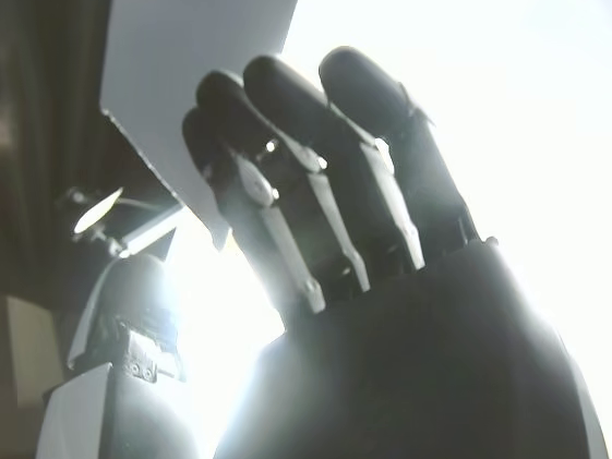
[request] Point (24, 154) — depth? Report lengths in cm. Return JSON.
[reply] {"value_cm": 74.0}
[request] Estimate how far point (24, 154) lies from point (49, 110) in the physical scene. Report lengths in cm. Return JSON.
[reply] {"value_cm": 10.7}
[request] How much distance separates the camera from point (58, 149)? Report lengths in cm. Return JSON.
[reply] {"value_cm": 75.5}
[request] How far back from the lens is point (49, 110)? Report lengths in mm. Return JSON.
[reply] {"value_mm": 717}
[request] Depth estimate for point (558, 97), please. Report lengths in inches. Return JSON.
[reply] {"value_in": 10.9}
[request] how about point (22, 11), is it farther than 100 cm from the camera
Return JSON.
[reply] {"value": false}
